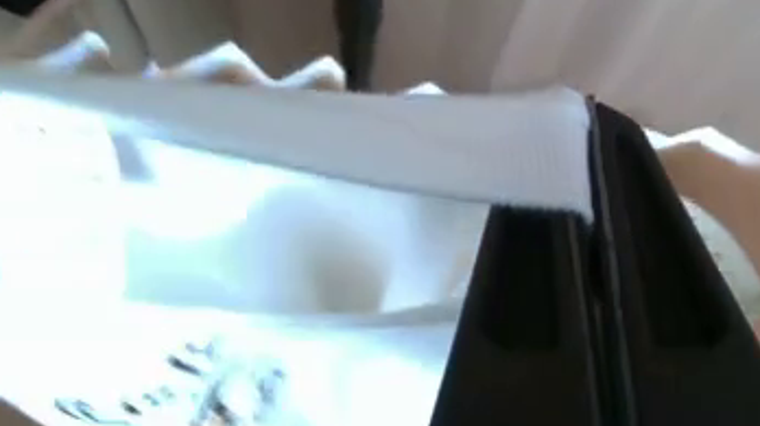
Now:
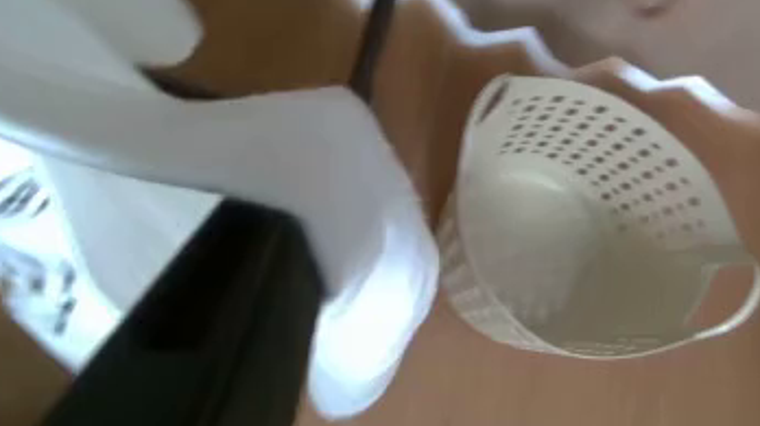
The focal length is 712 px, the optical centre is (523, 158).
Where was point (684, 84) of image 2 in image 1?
[697, 137]
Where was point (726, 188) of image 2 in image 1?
[754, 236]
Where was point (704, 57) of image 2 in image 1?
[704, 109]
